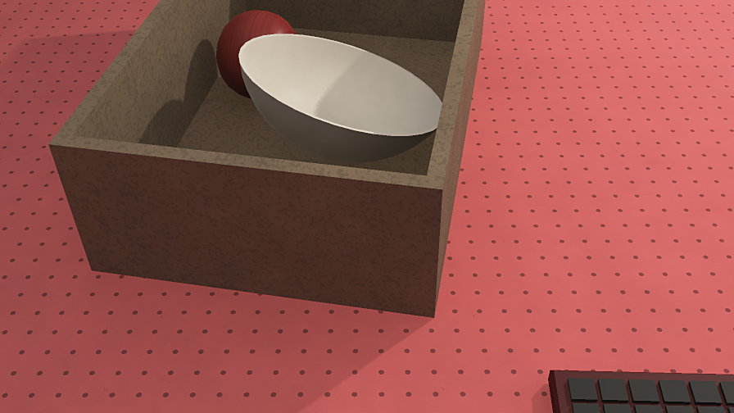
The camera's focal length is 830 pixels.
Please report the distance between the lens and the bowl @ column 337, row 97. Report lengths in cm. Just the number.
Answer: 75.3
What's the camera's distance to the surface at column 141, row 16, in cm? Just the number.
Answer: 90.9
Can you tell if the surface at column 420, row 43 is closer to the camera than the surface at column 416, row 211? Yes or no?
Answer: No
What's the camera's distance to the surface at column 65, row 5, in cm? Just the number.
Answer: 93.0
